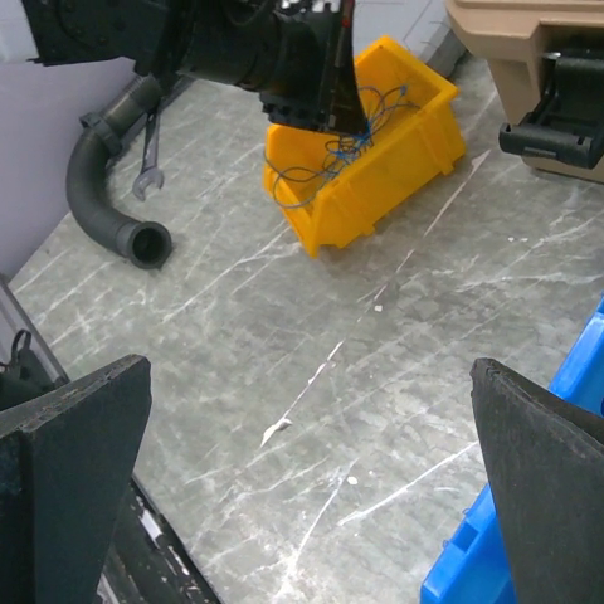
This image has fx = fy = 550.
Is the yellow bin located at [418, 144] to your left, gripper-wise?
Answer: No
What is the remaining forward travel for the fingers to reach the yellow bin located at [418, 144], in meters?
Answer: About 0.314 m, forward only.
